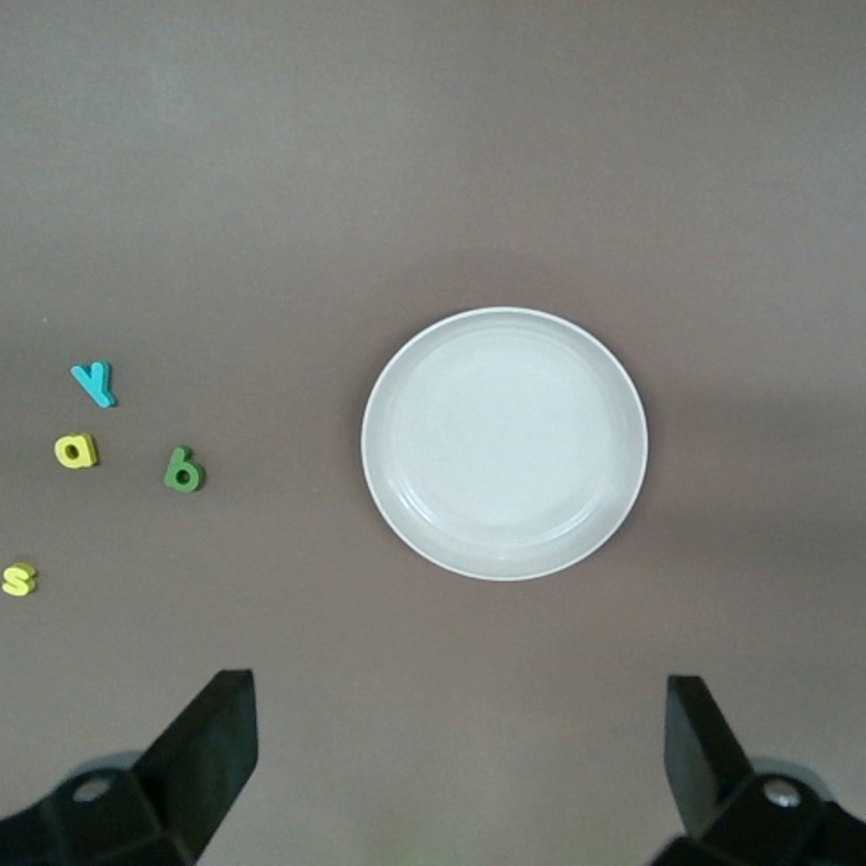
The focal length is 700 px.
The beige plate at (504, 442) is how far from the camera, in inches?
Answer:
Roughly 19.9 inches.
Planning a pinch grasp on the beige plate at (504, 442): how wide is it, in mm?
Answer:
Around 200 millimeters across.
